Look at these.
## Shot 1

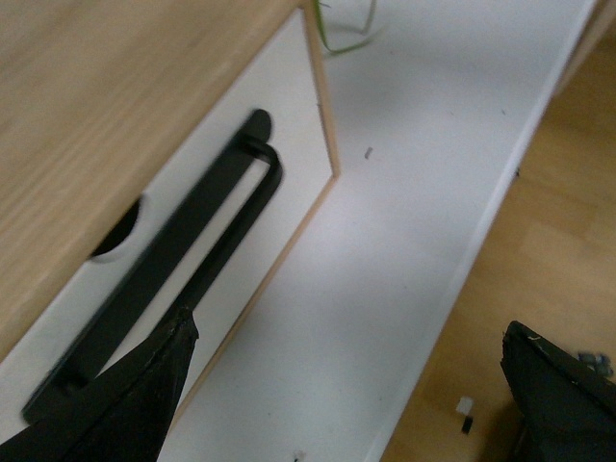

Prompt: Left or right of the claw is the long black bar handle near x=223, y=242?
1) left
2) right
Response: 1

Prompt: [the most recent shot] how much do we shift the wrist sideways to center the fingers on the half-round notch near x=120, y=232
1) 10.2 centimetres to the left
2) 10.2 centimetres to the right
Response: 1

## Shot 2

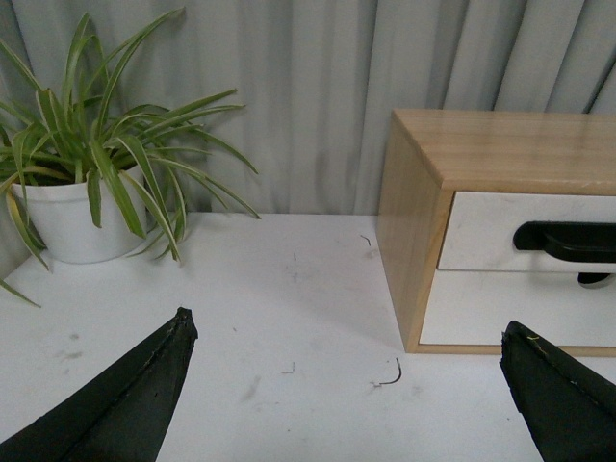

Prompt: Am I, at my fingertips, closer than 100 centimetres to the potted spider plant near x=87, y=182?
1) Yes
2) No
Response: 1

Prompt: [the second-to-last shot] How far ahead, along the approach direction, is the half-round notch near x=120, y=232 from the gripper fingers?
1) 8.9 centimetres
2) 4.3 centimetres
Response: 1

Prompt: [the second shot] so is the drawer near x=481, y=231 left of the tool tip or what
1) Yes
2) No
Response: 2

